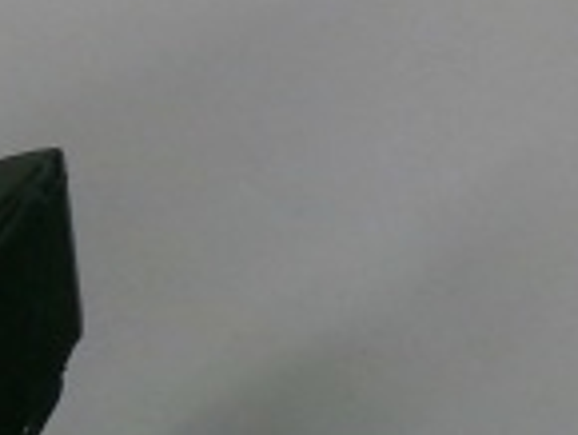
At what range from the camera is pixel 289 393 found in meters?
0.150

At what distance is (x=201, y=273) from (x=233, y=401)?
0.025 m

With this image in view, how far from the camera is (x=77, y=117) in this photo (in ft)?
0.589

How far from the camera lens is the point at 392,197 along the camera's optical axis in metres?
0.170

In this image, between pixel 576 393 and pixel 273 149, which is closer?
pixel 576 393

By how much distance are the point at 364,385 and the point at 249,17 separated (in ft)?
0.291

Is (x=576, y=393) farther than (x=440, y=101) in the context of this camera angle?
No

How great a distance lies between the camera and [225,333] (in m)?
0.155

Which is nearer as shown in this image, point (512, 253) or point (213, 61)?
point (512, 253)

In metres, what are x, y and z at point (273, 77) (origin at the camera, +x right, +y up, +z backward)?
(-0.003, 0.030, -0.186)

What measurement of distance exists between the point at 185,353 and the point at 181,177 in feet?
0.120

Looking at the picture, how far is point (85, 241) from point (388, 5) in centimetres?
8.7

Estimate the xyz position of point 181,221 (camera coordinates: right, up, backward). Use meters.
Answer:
(-0.020, 0.000, -0.167)

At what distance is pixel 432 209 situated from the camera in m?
0.169

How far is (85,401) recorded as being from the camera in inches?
5.86

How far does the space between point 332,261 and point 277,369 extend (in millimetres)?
23

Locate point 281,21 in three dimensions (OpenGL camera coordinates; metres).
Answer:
(-0.002, 0.045, -0.195)

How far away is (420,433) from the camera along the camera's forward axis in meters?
0.146

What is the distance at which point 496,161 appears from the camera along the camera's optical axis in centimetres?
17.5

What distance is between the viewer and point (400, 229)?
0.167 metres

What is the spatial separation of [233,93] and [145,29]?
27 millimetres
